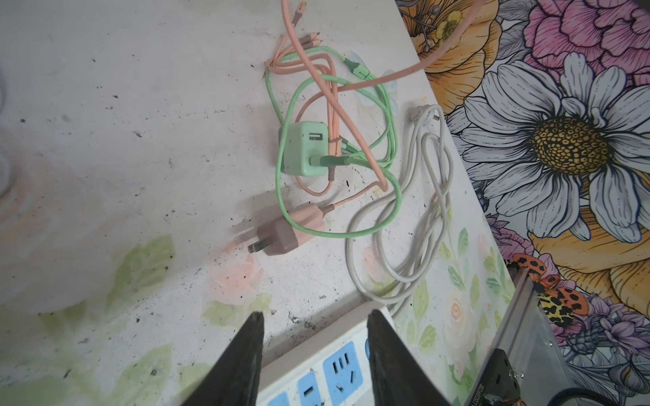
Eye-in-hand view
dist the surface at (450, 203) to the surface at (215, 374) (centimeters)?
39.2cm.
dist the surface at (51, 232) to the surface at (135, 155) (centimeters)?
6.5cm.
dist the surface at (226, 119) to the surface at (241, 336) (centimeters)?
18.9cm.
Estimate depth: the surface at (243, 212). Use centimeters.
20.6cm.
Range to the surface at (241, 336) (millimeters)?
79mm.
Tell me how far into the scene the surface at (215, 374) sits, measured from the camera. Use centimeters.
6.4cm.
